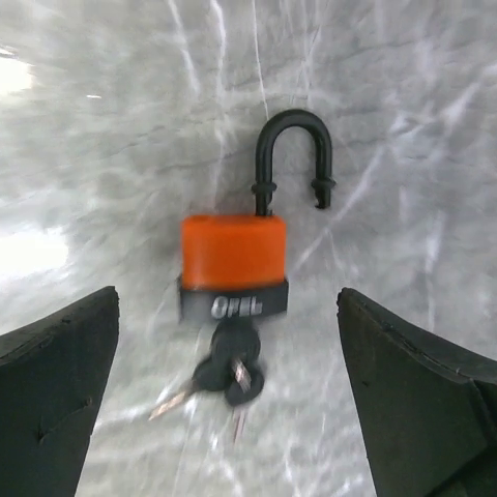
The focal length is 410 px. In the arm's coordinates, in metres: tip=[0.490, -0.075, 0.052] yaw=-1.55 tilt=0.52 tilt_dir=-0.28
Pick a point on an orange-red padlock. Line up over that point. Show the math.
Orange-red padlock: pixel (232, 276)
Going straight down, the gripper lands at: (222, 280)
Gap right in the picture ≈ 0.004 m
Gap up in the picture ≈ 0.001 m
Picture right, in the arm's axes = (cos(yaw), sin(yaw)) = (cos(-1.55), sin(-1.55)) = (0.021, -1.000)
Picture up, in the arm's axes = (-sin(yaw), cos(yaw)) = (1.000, 0.021)
Move = gap right · picture right + gap up · picture up = 0.004 · (0.021, -1.000) + 0.001 · (1.000, 0.021) = (0.001, -0.004) m
Target = tip + move = (0.490, -0.075) + (0.001, -0.004) = (0.491, -0.079) m
Distance to move = √(0.001² + (-0.004)²) = 0.004 m
Lined up already (within 0.02 m)? 0.004 < 0.02, so yes
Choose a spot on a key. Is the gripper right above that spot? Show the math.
Key: pixel (209, 377)
Going straight down, the gripper lands at: (222, 280)
Gap right in the picture ≈ -0.005 m
Gap up in the picture ≈ -0.064 m
Picture right, in the arm's axes = (cos(yaw), sin(yaw)) = (cos(-1.55), sin(-1.55)) = (0.021, -1.000)
Picture up, in the arm's axes = (-sin(yaw), cos(yaw)) = (1.000, 0.021)
Move = gap right · picture right + gap up · picture up = -0.005 · (0.021, -1.000) + (-0.064) · (1.000, 0.021) = (-0.064, 0.004) m
Target = tip + move = (0.490, -0.075) + (-0.064, 0.004) = (0.426, -0.071) m
Distance to move = √((-0.064)² + 0.004²) = 0.064 m
Lined up (within 0.02 m)? 0.064 ≥ 0.02, so no
